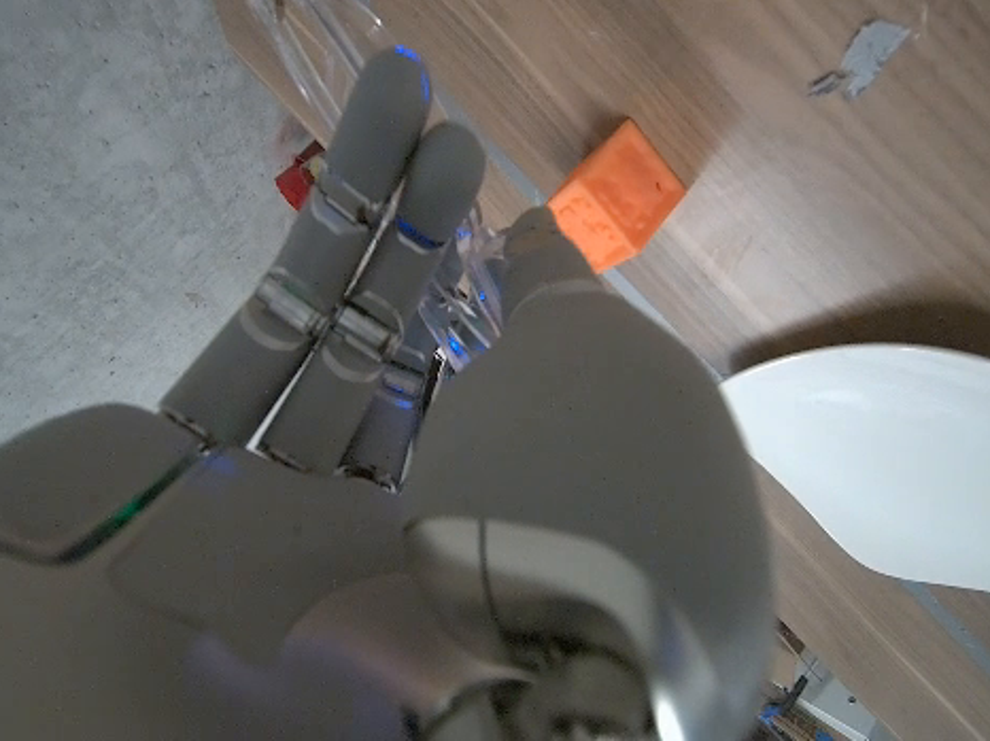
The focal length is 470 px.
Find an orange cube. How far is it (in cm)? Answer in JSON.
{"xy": [617, 198], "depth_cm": 27.4}
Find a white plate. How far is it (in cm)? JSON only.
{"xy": [952, 466], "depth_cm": 27.8}
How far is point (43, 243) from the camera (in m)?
0.610
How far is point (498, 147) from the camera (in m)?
0.378
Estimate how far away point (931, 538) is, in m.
0.323
